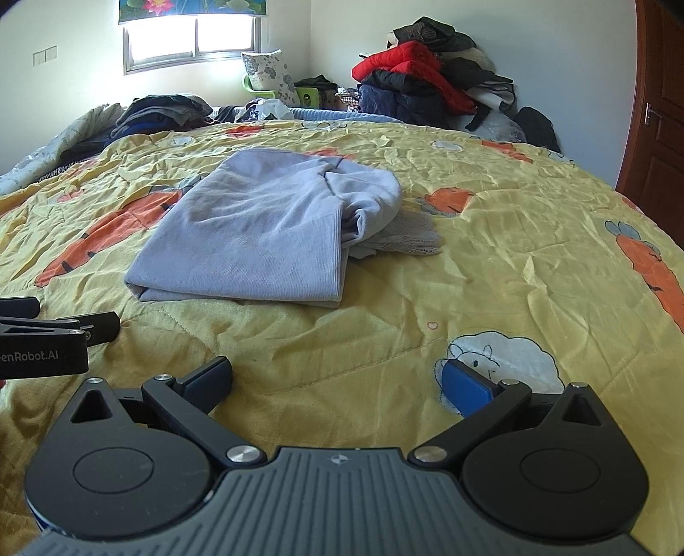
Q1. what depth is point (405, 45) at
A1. around 4.0 feet

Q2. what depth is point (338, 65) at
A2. around 7.3 feet

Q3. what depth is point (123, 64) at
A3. around 4.4 feet

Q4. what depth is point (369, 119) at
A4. around 2.4 feet

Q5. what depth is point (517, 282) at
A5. around 0.7 feet

